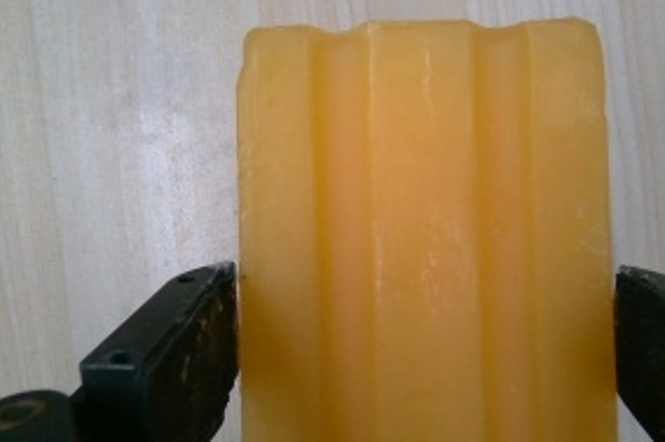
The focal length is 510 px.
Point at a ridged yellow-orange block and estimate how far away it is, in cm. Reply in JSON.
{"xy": [429, 342], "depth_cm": 8.3}
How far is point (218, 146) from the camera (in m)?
0.182
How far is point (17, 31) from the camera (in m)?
0.183
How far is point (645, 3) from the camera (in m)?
0.180
